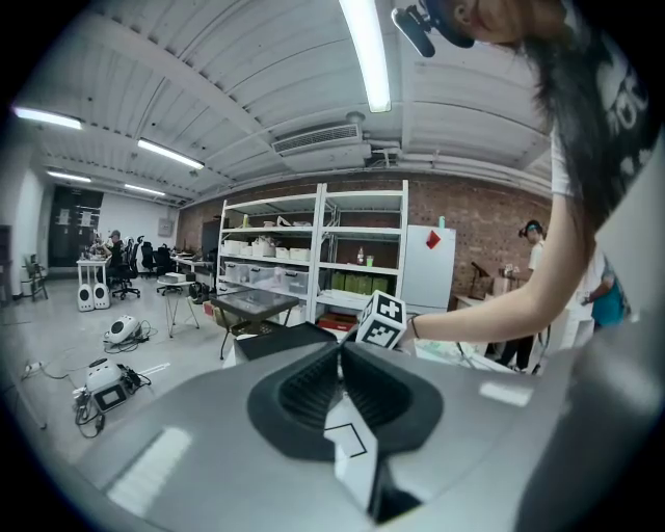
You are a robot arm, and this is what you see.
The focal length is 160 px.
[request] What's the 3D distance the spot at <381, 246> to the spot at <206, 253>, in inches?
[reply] ~158.6 in.
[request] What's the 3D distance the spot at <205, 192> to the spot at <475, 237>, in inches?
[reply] ~258.8 in.
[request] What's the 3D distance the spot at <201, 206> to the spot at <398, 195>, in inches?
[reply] ~211.5 in.
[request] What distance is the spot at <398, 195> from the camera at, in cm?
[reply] ~156.1 cm.
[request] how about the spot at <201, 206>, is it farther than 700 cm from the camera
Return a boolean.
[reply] False
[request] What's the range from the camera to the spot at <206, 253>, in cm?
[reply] ~327.1 cm.
